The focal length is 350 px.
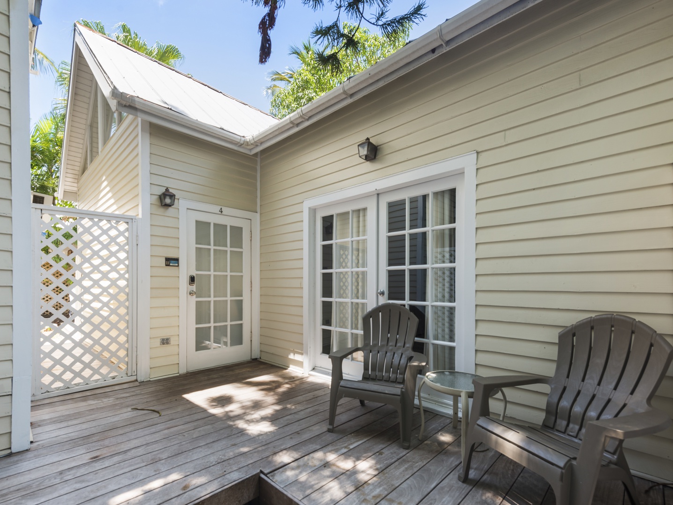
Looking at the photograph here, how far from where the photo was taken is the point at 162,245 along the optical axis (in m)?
3.97

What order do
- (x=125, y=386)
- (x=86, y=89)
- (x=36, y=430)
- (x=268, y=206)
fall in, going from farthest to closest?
(x=86, y=89), (x=268, y=206), (x=125, y=386), (x=36, y=430)

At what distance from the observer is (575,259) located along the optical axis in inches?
90.2

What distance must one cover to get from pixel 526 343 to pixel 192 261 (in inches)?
140

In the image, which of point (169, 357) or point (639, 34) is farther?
point (169, 357)

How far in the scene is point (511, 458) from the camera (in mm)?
1670

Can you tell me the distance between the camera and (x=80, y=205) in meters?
6.85

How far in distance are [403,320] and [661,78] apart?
7.18 ft

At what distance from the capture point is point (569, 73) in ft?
7.70

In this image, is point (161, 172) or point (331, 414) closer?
point (331, 414)

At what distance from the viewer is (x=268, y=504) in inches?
76.2

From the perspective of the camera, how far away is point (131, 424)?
8.74ft

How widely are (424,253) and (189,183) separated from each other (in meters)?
2.90

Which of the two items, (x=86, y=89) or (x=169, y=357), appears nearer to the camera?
(x=169, y=357)

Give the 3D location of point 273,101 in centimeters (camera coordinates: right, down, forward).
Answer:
(-254, -606, 1403)

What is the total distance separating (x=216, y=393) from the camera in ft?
11.2

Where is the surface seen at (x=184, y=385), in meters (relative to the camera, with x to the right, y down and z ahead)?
(-1.59, 1.39, 3.64)

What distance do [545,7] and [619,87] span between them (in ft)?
2.54

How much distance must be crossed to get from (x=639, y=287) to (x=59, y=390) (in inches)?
186

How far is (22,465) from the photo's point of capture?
2.08m

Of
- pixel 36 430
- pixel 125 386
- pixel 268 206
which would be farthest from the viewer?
pixel 268 206

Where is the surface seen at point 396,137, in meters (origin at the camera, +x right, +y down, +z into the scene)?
(0.55, -1.08, 3.32)

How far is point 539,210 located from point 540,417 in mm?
1383
